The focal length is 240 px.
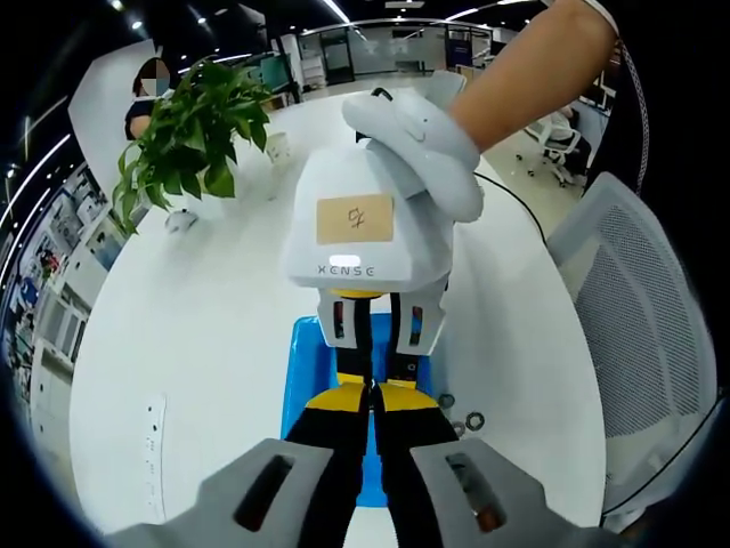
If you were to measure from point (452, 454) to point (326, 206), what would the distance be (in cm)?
8.5

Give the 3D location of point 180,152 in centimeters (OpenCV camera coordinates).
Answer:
(-32.2, -20.8, 27.5)

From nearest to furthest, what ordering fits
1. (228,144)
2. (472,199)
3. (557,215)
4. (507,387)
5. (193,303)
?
1. (472,199)
2. (507,387)
3. (193,303)
4. (228,144)
5. (557,215)

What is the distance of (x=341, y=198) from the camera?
7.5cm

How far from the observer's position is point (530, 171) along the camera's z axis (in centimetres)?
167.5

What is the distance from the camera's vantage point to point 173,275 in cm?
36.8

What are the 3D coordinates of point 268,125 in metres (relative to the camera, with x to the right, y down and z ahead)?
(-0.502, -0.741, 0.950)

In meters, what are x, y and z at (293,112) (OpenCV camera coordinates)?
(-0.409, -0.870, 1.034)

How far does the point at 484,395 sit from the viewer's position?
0.199 m

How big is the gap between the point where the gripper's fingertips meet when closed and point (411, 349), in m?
0.045

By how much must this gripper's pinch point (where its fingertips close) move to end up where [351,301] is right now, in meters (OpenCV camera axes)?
(-0.015, -0.041, 0.041)

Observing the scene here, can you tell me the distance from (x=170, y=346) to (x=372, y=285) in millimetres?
384

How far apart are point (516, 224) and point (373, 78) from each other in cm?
645.6

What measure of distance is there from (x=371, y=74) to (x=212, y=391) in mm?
6804

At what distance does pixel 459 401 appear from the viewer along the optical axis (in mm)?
201

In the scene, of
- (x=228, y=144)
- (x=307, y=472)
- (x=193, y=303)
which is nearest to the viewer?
(x=307, y=472)

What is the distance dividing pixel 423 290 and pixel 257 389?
0.717 ft

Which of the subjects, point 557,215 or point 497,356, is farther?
point 557,215

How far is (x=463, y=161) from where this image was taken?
65 mm

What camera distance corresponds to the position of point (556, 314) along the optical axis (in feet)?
0.766

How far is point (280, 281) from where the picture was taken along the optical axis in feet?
1.054

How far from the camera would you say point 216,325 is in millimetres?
287

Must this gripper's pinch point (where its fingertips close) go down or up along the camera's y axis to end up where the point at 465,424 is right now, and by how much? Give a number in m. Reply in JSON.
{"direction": "down", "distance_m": 0.084}

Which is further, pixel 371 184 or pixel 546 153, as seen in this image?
pixel 546 153

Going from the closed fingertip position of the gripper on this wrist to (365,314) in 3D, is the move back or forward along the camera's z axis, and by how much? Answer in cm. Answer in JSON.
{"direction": "forward", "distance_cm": 4.9}

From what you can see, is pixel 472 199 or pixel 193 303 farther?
pixel 193 303

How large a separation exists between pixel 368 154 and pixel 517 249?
31.2 centimetres
